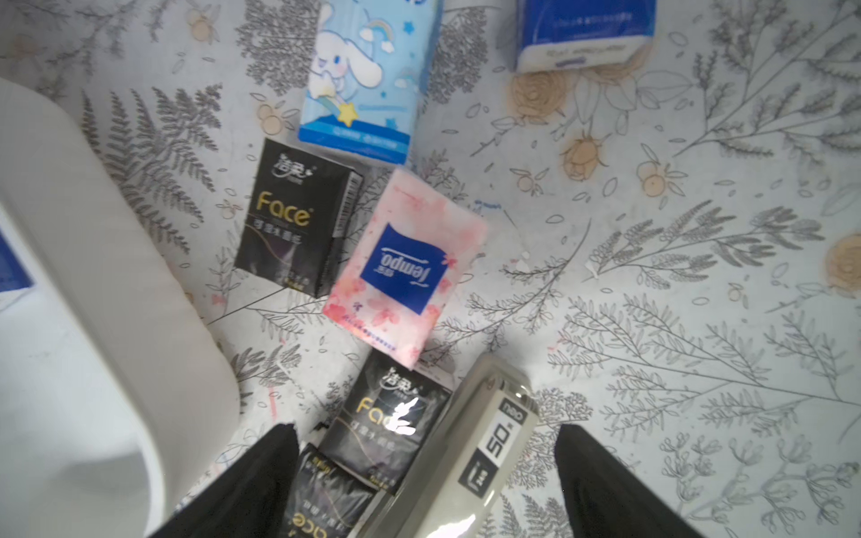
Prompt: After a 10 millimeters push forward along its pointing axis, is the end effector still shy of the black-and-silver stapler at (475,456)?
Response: yes

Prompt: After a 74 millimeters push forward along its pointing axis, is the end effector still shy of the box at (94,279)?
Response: no

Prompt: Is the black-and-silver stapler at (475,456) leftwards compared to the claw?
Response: no

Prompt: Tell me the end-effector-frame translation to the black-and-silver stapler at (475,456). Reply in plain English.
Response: Measured from the fingertips in the gripper's own frame, the black-and-silver stapler at (475,456) lies 21 millimeters to the right, 42 millimeters down and 23 millimeters forward.

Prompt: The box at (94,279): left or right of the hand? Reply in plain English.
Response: In the photo, the box at (94,279) is found to the left of the gripper.

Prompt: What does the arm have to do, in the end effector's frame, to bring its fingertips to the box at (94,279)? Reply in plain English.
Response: The hand-frame displacement from the fingertips to the box at (94,279) is 140 millimeters to the left, 28 millimeters up and 47 millimeters forward.

